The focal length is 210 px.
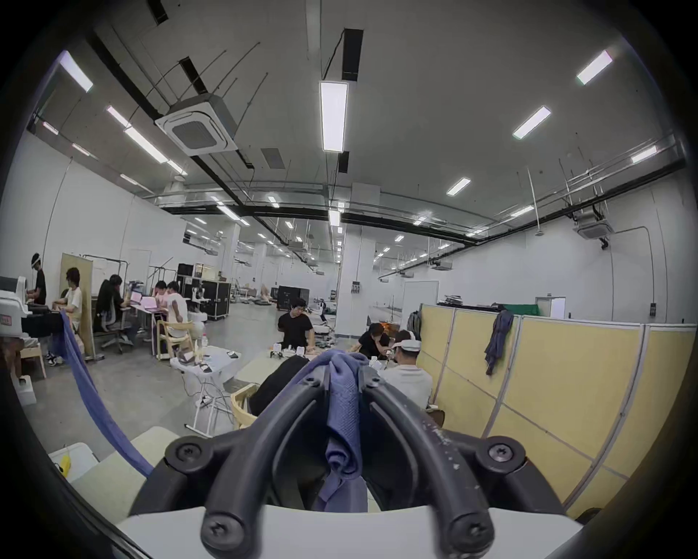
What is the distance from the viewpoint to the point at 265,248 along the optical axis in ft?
25.831

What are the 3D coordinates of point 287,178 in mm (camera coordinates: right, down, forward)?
(-2194, -3588, 6524)

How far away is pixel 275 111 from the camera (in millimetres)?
3438

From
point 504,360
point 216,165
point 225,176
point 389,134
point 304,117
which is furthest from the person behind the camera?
point 225,176

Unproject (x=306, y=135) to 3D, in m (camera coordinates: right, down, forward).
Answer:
(-1.090, -3.656, 4.313)

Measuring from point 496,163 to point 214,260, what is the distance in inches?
393.86

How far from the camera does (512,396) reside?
1.010m

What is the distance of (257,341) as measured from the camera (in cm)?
464.0

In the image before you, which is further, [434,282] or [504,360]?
[434,282]

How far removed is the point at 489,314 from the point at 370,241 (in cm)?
540.9

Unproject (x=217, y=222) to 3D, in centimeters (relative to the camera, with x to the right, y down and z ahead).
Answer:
(-514.5, -225.9, 679.5)

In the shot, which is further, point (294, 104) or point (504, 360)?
point (294, 104)

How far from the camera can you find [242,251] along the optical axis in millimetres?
7754

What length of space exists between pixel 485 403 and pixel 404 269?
6781 mm

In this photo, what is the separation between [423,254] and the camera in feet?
26.772

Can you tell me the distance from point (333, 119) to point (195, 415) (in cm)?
350.8

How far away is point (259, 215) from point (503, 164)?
7396mm

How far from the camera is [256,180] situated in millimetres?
6596

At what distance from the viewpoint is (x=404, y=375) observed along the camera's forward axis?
4.055 feet

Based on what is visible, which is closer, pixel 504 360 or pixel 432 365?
pixel 504 360

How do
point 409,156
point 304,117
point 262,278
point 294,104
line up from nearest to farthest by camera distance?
point 294,104
point 304,117
point 409,156
point 262,278

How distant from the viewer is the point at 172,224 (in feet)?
14.715

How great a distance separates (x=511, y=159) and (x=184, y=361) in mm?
7166
